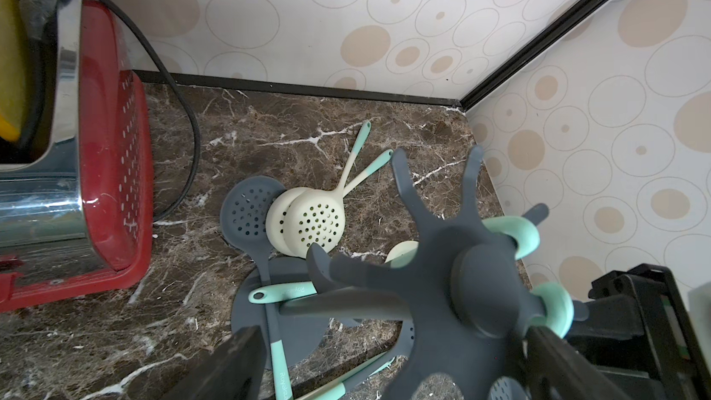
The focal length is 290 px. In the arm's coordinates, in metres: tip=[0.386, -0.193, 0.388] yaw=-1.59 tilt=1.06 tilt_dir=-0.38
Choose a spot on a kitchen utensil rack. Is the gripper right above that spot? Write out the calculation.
Kitchen utensil rack: at (474, 290)
Going straight down, the gripper lands at: (242, 338)
Offset right in the picture ≈ 0.020 m
Offset up in the picture ≈ 0.013 m
Picture right, in the arm's axes = (cos(yaw), sin(yaw)) = (cos(-1.59), sin(-1.59)) = (-0.019, -1.000)
Picture up, in the arm's axes = (-sin(yaw), cos(yaw)) = (1.000, -0.019)
Move = offset right · picture right + offset up · picture up = 0.020 · (-0.019, -1.000) + 0.013 · (1.000, -0.019) = (0.013, -0.020) m
New position = tip + move = (0.386, -0.193) + (0.013, -0.020) = (0.399, -0.213) m
Distance to move = √(0.013² + (-0.020)²) = 0.024 m
Lined up (within 0.02 m)? 0.024 ≥ 0.02, so no
